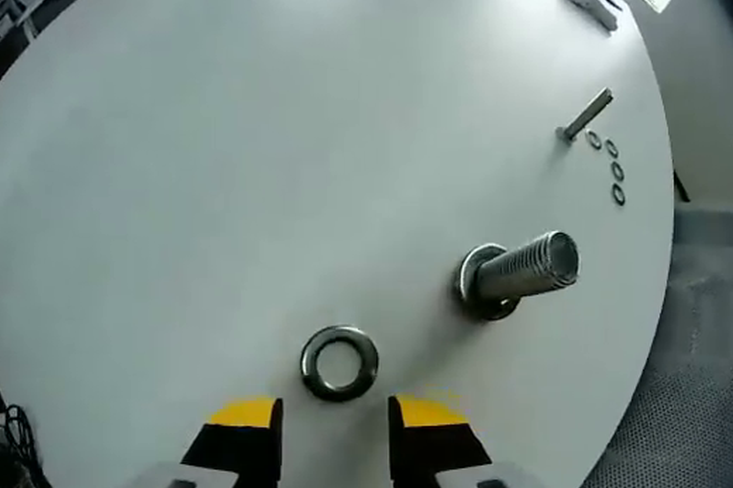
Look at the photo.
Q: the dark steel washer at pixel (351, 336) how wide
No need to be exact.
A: 0.04 meters.
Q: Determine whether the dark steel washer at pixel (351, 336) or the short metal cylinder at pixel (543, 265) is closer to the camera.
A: The short metal cylinder.
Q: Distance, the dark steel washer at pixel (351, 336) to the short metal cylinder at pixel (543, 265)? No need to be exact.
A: 0.09 meters.
